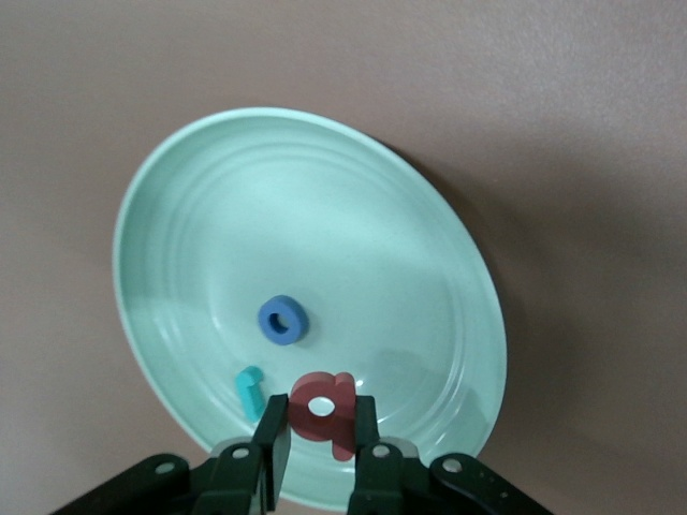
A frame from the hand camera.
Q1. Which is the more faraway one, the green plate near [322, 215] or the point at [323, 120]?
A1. The green plate near [322, 215]

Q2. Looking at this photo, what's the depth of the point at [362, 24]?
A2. About 0.159 m

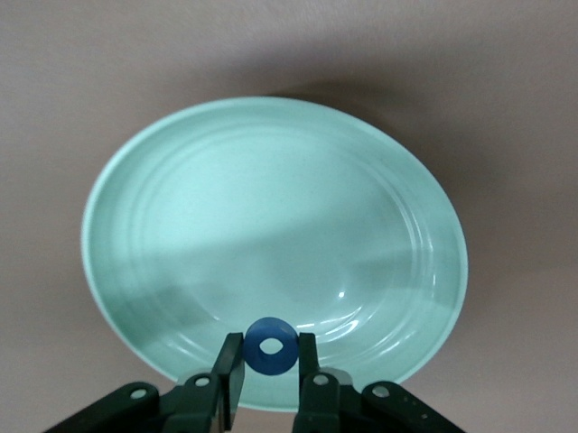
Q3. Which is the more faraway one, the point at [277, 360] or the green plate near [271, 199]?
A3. The green plate near [271, 199]

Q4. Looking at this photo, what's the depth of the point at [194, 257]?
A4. About 0.204 m

